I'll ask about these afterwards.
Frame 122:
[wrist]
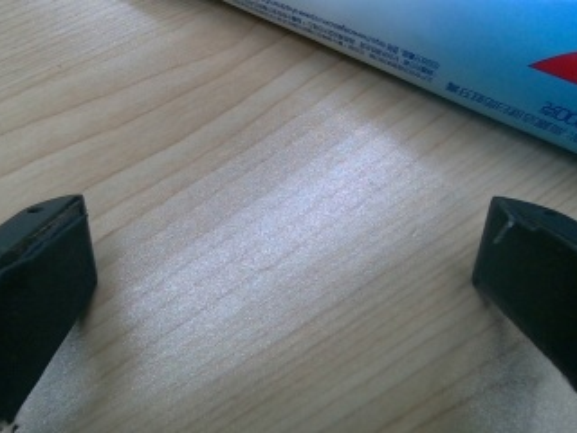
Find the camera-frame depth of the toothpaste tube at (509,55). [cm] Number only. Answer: 10.1
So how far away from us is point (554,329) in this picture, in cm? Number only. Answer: 7.3
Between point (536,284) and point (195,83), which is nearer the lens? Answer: point (536,284)
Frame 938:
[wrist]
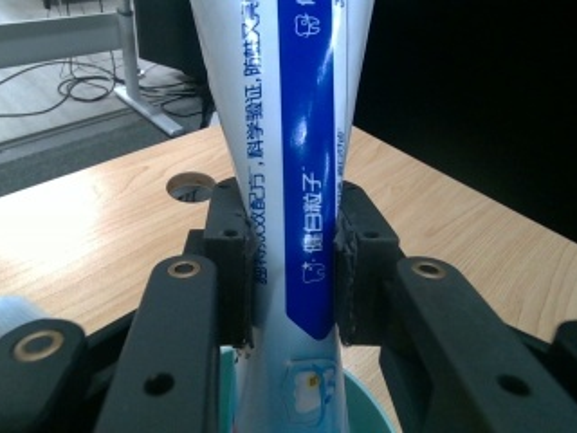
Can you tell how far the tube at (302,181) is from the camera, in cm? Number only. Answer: 8.4
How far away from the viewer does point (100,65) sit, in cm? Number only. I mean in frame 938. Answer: 186.1
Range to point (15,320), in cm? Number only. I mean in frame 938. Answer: 8.1
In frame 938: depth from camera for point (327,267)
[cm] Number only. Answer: 8.8
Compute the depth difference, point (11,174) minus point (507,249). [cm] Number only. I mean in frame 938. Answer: 82.6
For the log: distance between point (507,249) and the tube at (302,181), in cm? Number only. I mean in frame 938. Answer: 36.0
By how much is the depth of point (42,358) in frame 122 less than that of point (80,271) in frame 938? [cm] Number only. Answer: 21.5
